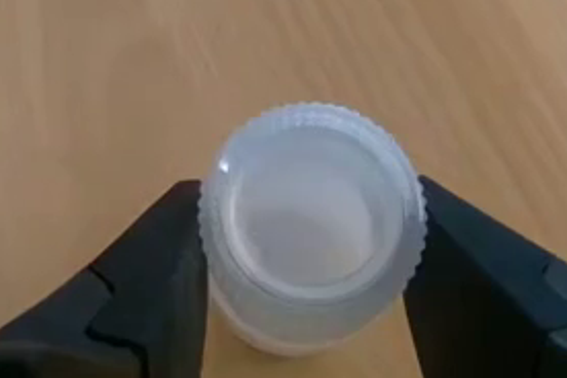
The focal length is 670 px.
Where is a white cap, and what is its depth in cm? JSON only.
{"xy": [313, 196], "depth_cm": 9.1}
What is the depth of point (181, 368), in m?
0.080
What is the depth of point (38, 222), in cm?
14.8
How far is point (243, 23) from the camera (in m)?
0.167
